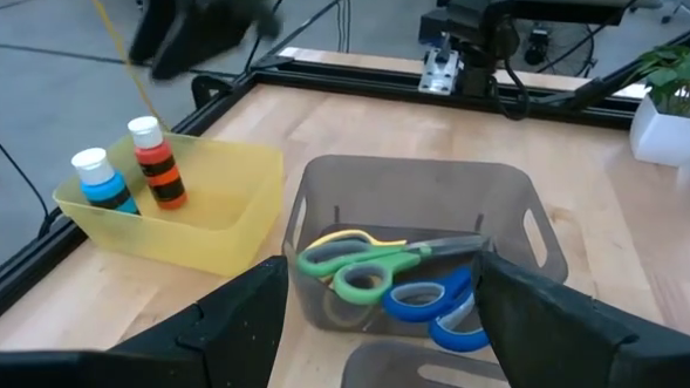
Could you tell me how far apart the point at (x=16, y=220) and the point at (x=566, y=136) really are?
[A] 1012 millimetres [B] 2109 millimetres
[B] 2109 millimetres
How far into the scene is the point at (x=524, y=183), counting from the camera?
[A] 317 millimetres [B] 553 millimetres
[A] 317 millimetres
What's the depth of the point at (x=566, y=136) in this frame?
[A] 529 millimetres [B] 916 millimetres [C] 176 millimetres [D] 305 millimetres
[A] 529 millimetres
distance camera the point at (x=640, y=186)
[A] 1860 millimetres [B] 908 millimetres [C] 444 millimetres [D] 3809 millimetres
[C] 444 millimetres
